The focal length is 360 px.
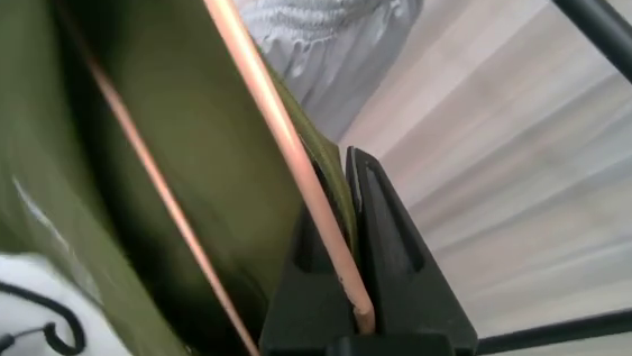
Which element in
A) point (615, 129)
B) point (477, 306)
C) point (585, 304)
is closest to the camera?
point (615, 129)

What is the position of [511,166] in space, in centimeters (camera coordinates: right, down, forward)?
(50.7, -3.0, 93.2)

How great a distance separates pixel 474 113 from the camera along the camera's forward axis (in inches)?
37.18

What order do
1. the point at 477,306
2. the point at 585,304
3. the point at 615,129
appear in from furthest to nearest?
the point at 477,306 > the point at 585,304 > the point at 615,129

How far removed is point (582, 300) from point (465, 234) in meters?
0.330

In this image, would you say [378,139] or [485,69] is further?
[378,139]

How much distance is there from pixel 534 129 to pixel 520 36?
0.220 metres

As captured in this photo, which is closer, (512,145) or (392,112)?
(512,145)

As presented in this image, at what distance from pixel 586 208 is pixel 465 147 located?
1.029ft

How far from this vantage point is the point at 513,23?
2.604 ft

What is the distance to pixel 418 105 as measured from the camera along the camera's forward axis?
41.07 inches

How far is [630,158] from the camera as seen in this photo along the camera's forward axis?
75.2cm

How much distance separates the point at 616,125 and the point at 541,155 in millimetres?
160

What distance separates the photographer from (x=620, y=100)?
72.3 centimetres

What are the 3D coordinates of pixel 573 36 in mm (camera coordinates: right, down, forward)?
(526, -290, 724)

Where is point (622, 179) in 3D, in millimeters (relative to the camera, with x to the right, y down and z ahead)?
(666, 2, 775)

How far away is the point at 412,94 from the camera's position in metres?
1.046

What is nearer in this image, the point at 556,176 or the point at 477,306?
the point at 556,176

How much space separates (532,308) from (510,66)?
714mm

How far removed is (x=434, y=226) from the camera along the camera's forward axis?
1171 millimetres

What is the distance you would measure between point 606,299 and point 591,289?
0.038 m

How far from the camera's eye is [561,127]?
2.674 ft

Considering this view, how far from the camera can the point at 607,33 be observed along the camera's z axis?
10.17 inches
